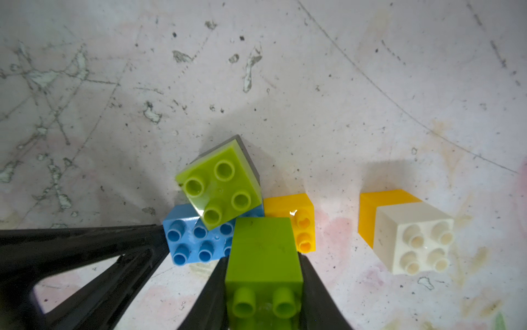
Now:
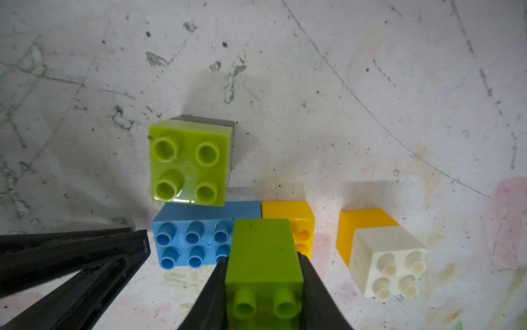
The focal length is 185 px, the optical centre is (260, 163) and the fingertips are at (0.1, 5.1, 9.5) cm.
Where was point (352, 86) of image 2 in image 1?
[363, 67]
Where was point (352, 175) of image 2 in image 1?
[369, 155]
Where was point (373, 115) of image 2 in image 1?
[386, 94]
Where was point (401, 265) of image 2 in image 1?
[428, 237]
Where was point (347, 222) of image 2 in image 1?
[368, 202]
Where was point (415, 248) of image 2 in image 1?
[442, 218]
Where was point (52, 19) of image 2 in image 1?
[94, 29]
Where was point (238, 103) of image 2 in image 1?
[255, 91]
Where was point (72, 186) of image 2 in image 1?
[107, 178]
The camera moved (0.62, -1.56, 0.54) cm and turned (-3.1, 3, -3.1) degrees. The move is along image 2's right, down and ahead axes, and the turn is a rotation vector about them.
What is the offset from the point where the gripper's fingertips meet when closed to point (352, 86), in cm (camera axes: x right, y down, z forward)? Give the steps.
In image 1: (363, 67)
Lens distortion: small, but non-square pixels can throw off triangulation
Depth by eye ≈ 10.8 cm
Right of the camera ≈ 5.4 cm
Down from the camera ≈ -4.2 cm
Offset = (right, down, depth) − fingertips = (5.4, -4.2, 10.8) − (0.1, 5.1, 9.5) = (5.3, -9.3, 1.3) cm
Would the fingertips close on that exact spot? no
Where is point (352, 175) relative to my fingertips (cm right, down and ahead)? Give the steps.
In image 1: (369, 155)
Lens distortion: small
With the camera's turn undone = (369, 155) rotated by (3.1, -3, 3.1) degrees = (357, 151)
Disparity in y = 151 − 175 = -24 px
Pixels from centre = 151 − 163 = -12 px
Depth = (focal length × move down − pixels from centre × move ahead) / disparity = (185 × (-1.56) − (-12) × 0.54) / (-24) = (-288.6 − (-6.48)) / (-24) = -282.12 / (-24) = 11.8 cm
Right of the camera = (x − centre x) × depth / focal length = (352 − 260) × 11.8 / 185 = 5.9 cm
Down from the camera = (y − centre y) × depth / focal length = (175 − 163) × 11.8 / 185 = 0.8 cm
Offset = (right, down, depth) − fingertips = (5.9, 0.8, 11.8) − (0.1, 5.1, 9.5) = (5.8, -4.3, 2.3) cm
Would the fingertips close on that exact spot? no
